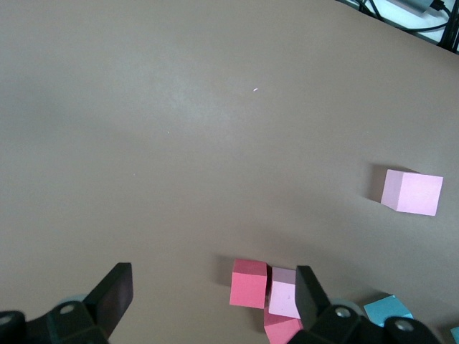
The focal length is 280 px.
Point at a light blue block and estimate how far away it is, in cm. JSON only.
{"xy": [388, 307], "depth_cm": 48.7}
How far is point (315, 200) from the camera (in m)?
0.511
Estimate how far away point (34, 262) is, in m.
0.584
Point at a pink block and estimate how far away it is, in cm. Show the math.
Position in the image: (249, 279)
Opposite edges: (246, 306), (251, 260)
Size in the image = √((251 − 246)² + (306 − 260)²) = 46 px
Real size ≈ 8.1 cm
Depth = focal length × real size / size in the image = 280 × 8.1 / 46 = 49.3 cm
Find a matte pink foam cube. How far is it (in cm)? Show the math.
Position in the image: (410, 193)
Opposite edges: (408, 212), (414, 173)
Size in the image = √((414 − 408)² + (212 − 173)²) = 39 px
Real size ≈ 6.2 cm
Depth = focal length × real size / size in the image = 280 × 6.2 / 39 = 44.5 cm
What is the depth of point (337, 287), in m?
0.521
